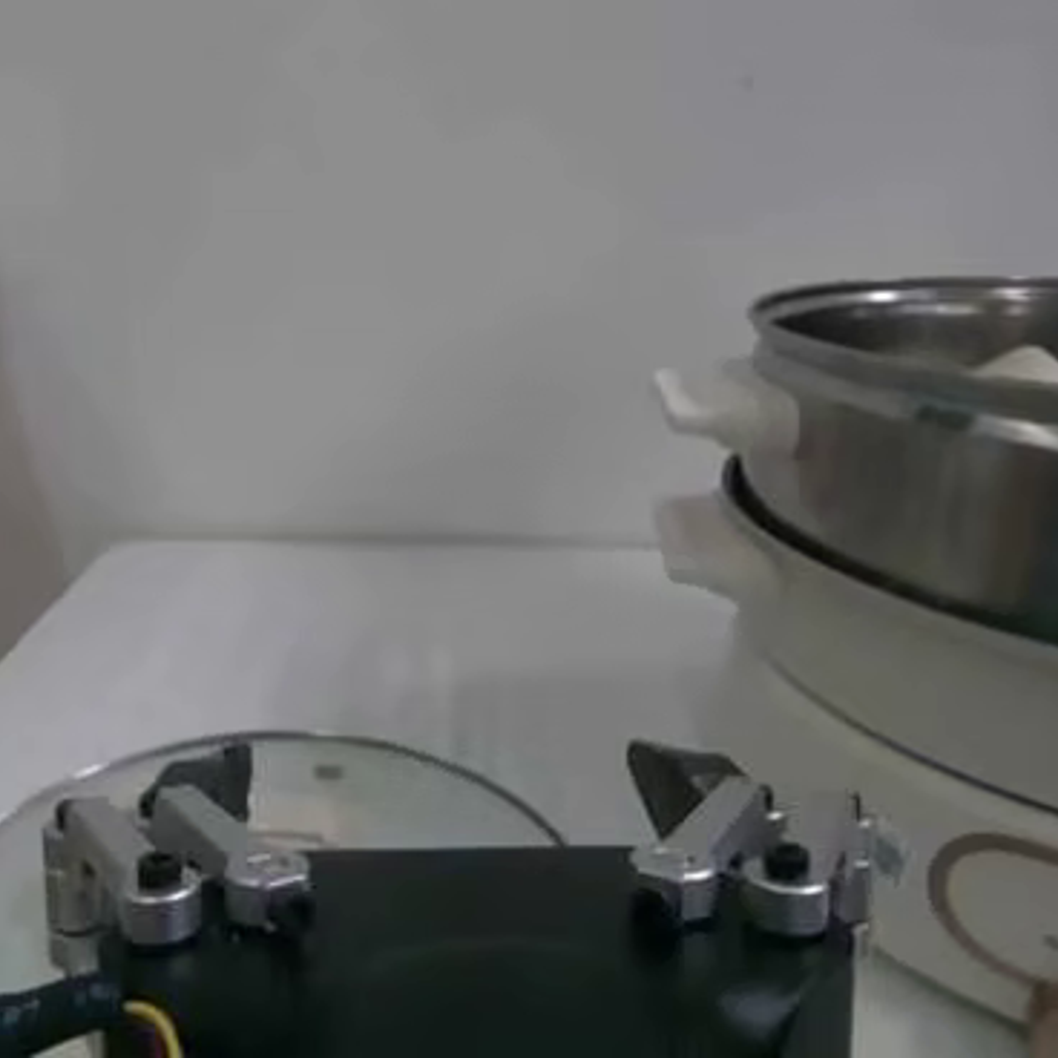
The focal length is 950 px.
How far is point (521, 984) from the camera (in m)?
0.14
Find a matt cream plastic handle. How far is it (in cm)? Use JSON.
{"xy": [714, 556], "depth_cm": 36.4}
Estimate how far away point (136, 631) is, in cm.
60.7
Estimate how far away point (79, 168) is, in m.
0.66
